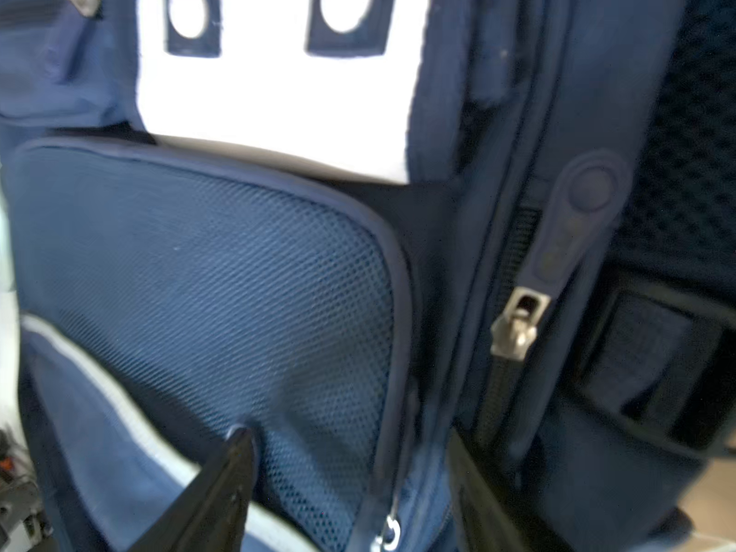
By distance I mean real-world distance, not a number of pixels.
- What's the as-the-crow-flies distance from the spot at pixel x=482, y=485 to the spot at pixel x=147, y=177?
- Around 12.8 centimetres.
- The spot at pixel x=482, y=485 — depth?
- Its depth is about 6.9 centimetres.
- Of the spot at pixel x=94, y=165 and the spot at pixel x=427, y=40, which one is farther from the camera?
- The farther one is the spot at pixel x=94, y=165.
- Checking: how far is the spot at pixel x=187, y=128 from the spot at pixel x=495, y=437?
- Estimated: 12.6 centimetres.
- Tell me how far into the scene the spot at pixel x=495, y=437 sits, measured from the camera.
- It's about 9.0 centimetres away.
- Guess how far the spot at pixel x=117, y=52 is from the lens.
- The spot at pixel x=117, y=52 sits about 9.1 centimetres away.
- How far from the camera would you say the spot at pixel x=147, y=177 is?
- It's roughly 10.0 centimetres from the lens.
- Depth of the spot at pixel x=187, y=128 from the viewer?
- The depth is 9.2 centimetres.
